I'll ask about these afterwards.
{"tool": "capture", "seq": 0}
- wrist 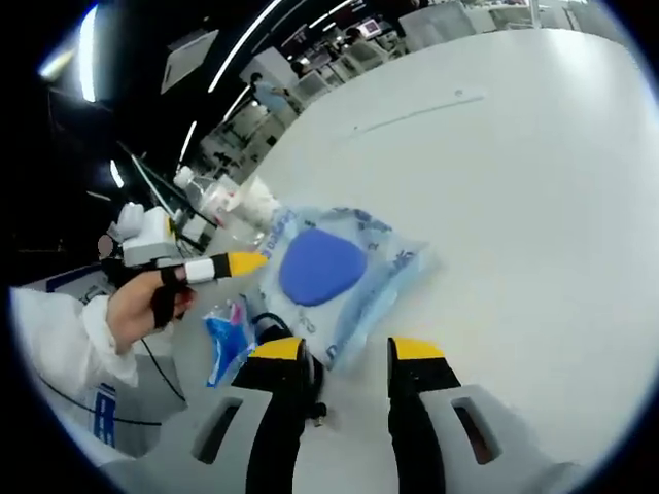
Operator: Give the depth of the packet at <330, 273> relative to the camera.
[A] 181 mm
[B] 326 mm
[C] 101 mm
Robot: A
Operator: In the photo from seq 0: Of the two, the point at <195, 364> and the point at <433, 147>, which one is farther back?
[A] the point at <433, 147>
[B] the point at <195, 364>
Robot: B
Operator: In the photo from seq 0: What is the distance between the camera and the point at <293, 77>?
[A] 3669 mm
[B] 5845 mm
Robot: A
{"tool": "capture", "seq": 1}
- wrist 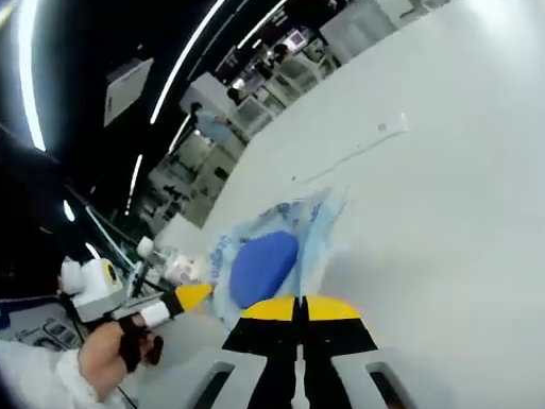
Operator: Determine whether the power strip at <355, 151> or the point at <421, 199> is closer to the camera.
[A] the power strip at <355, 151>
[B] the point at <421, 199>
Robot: B
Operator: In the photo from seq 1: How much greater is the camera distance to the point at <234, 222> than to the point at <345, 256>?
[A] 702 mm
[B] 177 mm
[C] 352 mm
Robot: C
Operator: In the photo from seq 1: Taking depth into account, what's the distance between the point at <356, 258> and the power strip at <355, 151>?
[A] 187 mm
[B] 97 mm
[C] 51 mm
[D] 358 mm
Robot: A
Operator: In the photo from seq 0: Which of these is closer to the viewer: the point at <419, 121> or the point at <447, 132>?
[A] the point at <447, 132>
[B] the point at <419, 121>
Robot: A
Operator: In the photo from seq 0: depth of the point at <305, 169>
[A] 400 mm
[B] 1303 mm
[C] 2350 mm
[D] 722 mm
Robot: A
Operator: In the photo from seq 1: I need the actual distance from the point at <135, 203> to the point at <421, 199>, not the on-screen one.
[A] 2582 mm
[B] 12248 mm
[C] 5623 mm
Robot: C
